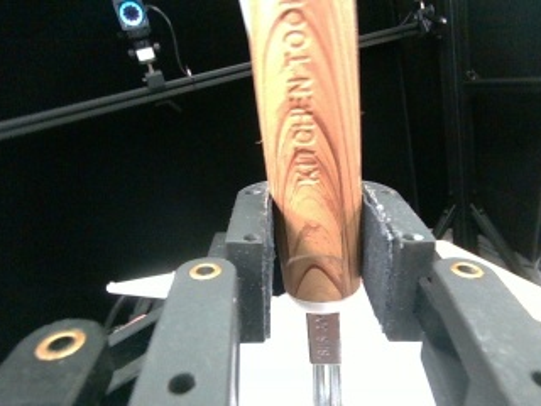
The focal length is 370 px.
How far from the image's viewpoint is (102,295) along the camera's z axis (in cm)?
111.9

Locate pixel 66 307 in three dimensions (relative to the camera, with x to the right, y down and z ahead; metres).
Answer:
(-0.584, 0.300, 1.092)

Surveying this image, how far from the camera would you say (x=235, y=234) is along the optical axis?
0.260 ft

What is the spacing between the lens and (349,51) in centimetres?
8.2

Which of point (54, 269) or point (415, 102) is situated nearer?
point (54, 269)

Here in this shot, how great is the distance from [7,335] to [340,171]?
1277 millimetres

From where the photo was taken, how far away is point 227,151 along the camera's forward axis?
1137 millimetres

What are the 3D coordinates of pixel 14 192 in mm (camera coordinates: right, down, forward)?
(-645, -28, 965)

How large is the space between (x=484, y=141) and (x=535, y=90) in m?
0.353

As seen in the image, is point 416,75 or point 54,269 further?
point 416,75

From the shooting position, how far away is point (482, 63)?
1.224 m

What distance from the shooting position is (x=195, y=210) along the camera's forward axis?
1154 millimetres

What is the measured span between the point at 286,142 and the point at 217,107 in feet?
3.427

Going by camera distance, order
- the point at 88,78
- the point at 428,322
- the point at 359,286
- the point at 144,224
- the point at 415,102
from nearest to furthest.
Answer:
the point at 428,322
the point at 359,286
the point at 88,78
the point at 144,224
the point at 415,102

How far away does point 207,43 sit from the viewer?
1.029 metres

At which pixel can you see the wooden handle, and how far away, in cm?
[313, 153], 8.8 cm

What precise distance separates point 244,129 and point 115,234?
48.5 centimetres

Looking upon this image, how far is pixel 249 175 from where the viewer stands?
118.4cm
